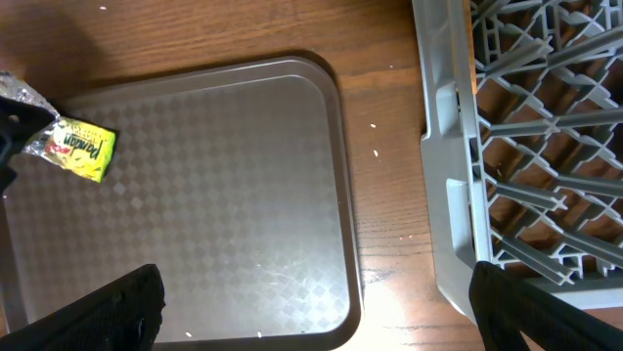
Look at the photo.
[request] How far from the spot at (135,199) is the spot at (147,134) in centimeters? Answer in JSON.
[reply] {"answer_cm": 7.3}
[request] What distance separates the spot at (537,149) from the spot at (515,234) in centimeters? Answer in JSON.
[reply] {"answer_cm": 8.0}
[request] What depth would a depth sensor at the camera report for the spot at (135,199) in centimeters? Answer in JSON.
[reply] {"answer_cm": 34.5}
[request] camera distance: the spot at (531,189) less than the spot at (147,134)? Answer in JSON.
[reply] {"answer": true}
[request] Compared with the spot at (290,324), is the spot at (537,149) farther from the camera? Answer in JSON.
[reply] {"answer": false}
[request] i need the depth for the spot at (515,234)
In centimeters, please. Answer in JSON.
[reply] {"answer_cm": 29.6}
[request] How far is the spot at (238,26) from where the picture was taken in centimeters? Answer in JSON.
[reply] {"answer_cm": 31.9}
